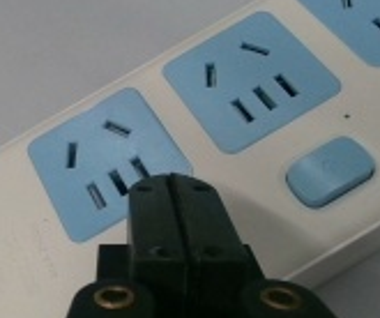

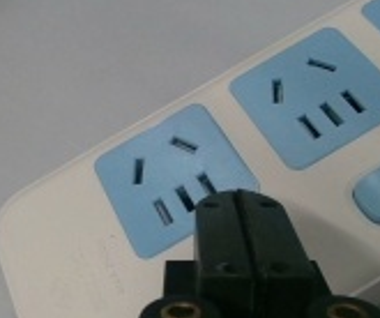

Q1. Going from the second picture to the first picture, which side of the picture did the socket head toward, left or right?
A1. Left

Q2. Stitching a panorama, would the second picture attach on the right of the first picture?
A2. No

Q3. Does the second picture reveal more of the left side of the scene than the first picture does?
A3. Yes

